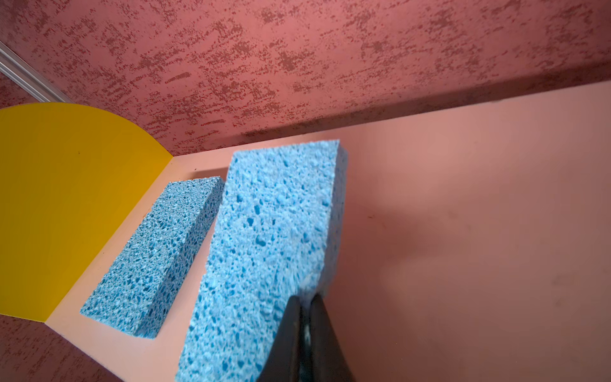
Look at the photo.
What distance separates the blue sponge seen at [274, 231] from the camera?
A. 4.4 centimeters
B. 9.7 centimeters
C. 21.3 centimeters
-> B
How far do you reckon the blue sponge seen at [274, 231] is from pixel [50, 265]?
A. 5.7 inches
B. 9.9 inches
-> B
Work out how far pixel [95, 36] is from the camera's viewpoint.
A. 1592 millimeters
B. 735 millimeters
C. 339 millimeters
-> C
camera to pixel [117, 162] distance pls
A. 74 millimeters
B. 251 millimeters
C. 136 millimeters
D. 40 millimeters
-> B
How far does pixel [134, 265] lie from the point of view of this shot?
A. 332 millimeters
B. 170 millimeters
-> B
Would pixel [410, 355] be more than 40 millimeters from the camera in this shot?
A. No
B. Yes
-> B
